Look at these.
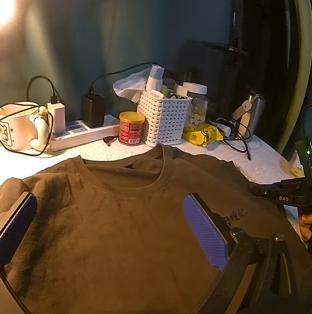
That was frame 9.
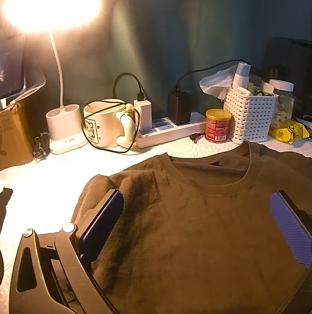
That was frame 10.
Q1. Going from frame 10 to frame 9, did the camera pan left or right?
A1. right

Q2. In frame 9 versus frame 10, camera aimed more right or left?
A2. right

